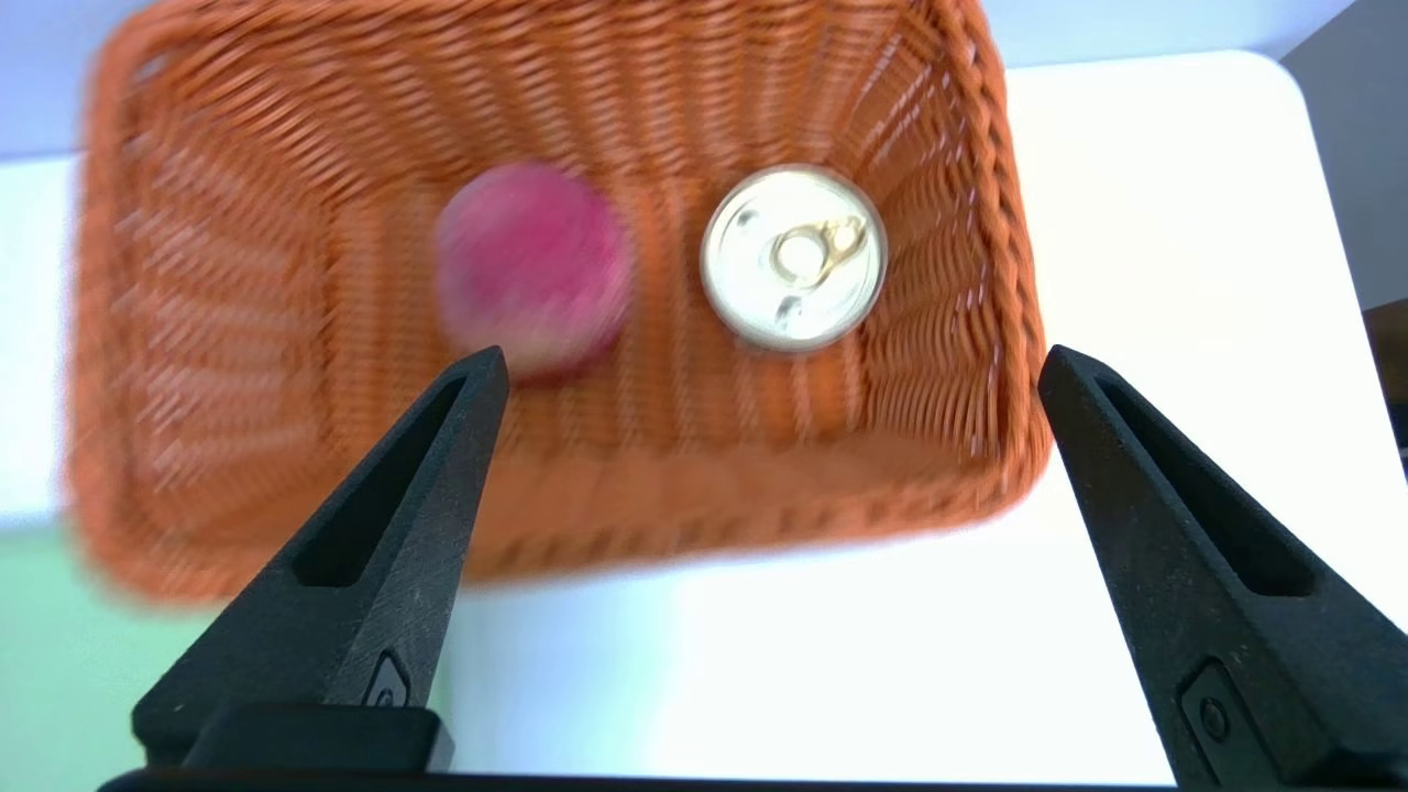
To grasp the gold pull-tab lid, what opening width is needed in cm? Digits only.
2.2
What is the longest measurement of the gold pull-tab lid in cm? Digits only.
3.8
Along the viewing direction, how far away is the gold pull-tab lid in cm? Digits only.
29.2
